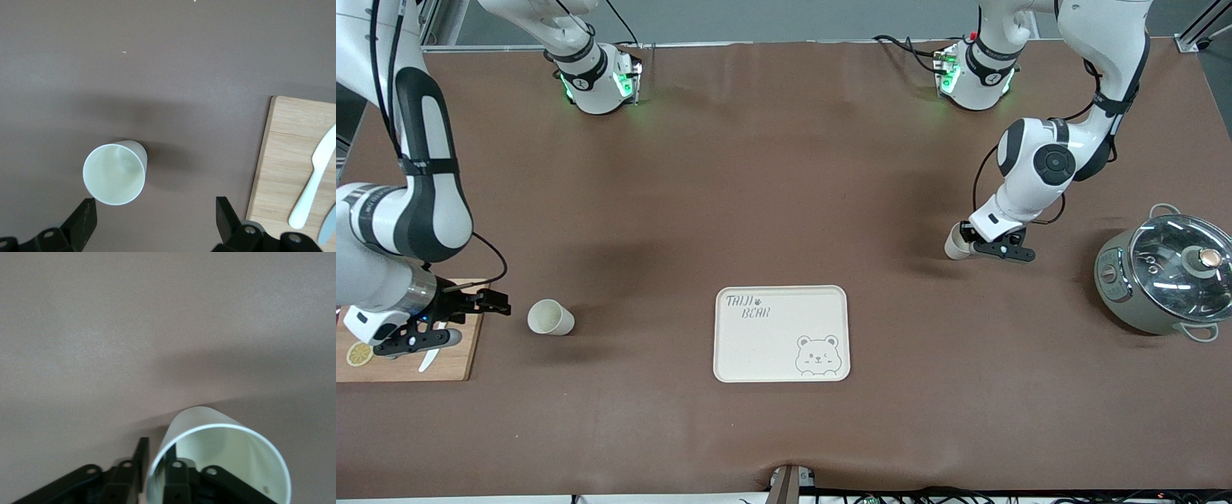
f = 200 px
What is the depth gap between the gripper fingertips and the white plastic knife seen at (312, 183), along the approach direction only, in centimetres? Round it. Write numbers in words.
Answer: twelve centimetres
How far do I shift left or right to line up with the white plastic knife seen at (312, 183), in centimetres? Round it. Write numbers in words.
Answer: right twenty-two centimetres
